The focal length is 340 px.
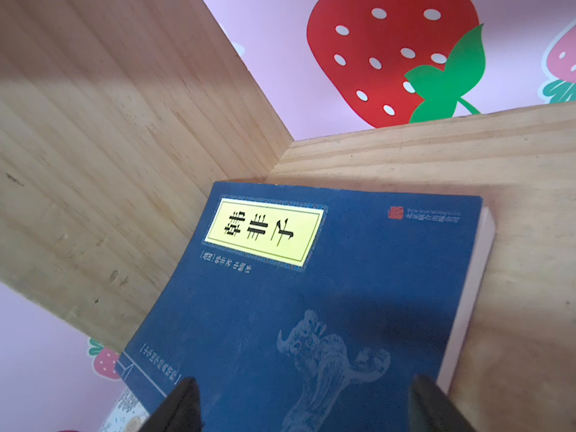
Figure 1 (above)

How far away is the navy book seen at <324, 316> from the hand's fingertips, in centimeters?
4.9 cm.
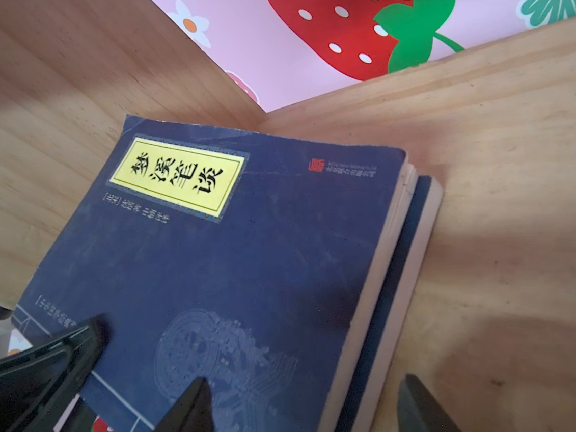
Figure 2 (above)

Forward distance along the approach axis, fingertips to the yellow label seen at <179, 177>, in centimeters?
10.5 cm or so.
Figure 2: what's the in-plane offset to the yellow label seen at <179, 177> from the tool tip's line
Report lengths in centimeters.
Translate 6.3 cm left and 1.8 cm up.
